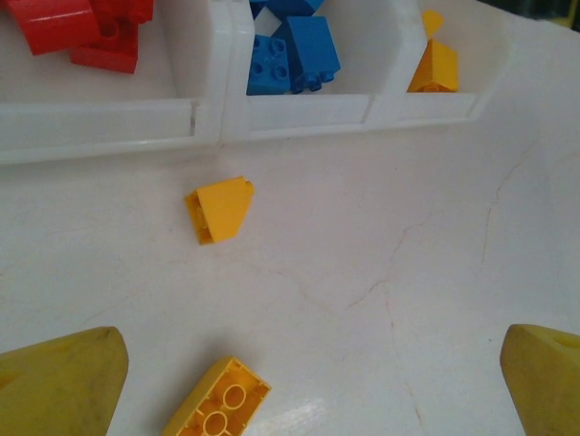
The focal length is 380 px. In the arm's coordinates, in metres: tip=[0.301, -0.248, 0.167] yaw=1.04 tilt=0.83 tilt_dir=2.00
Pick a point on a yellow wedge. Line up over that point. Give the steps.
Yellow wedge: at (222, 209)
Where the gripper would land: (178, 310)
Gap right in the picture ≈ 0.013 m
Gap up in the picture ≈ 0.055 m
Picture right, in the arm's axes = (cos(yaw), sin(yaw)) = (cos(1.04), sin(1.04)) = (0.506, 0.862)
Picture up, in the arm's axes = (-sin(yaw), cos(yaw)) = (-0.862, 0.506)
Move = gap right · picture right + gap up · picture up = 0.013 · (0.506, 0.862) + 0.055 · (-0.862, 0.506) = (-0.041, 0.039) m
New position = tip + move = (0.301, -0.248) + (-0.041, 0.039) = (0.260, -0.209) m
Distance to move = √((-0.041)² + 0.039²) = 0.057 m
Lined up before the move (within 0.02 m)? 0.057 ≥ 0.02, so no
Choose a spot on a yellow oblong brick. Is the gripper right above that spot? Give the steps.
Yellow oblong brick: at (215, 412)
Where the gripper would land: (178, 310)
Gap right in the picture ≈ 0.017 m
Gap up in the picture ≈ -0.053 m
Picture right, in the arm's axes = (cos(yaw), sin(yaw)) = (cos(1.04), sin(1.04)) = (0.506, 0.862)
Picture up, in the arm's axes = (-sin(yaw), cos(yaw)) = (-0.862, 0.506)
Move = gap right · picture right + gap up · picture up = 0.017 · (0.506, 0.862) + (-0.053) · (-0.862, 0.506) = (0.054, -0.012) m
New position = tip + move = (0.301, -0.248) + (0.054, -0.012) = (0.355, -0.260) m
Distance to move = √(0.054² + (-0.012)²) = 0.055 m
Lined up (within 0.02 m)? 0.055 ≥ 0.02, so no
